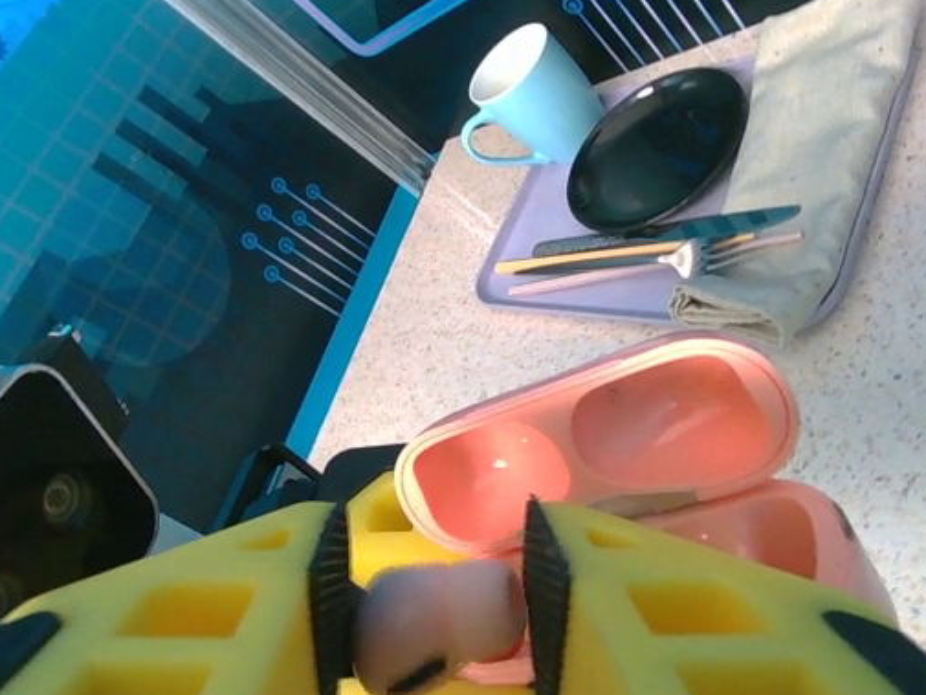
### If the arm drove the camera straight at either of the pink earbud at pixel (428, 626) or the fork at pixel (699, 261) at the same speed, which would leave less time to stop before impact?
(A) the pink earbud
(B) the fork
A

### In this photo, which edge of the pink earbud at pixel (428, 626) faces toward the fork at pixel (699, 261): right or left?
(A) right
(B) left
A

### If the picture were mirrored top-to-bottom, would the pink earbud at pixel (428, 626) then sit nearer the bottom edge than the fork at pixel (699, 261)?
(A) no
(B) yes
A

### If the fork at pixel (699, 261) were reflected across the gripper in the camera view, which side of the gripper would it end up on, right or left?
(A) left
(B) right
A

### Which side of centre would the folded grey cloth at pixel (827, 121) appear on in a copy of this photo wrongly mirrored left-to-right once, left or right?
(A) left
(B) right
A

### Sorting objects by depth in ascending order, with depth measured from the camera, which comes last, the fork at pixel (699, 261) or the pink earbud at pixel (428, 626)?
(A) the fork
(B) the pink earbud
A

